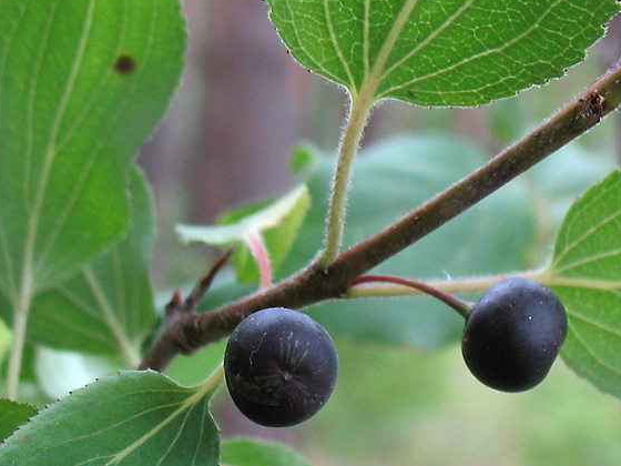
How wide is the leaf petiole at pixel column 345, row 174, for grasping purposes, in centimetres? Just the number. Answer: 0.1
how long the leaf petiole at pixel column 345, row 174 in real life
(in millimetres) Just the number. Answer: 12
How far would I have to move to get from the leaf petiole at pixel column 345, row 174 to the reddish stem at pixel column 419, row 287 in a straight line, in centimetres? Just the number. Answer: 0.9
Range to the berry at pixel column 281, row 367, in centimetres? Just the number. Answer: 9.0
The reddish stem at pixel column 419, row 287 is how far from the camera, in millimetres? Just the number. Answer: 97
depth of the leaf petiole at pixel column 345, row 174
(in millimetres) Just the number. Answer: 97
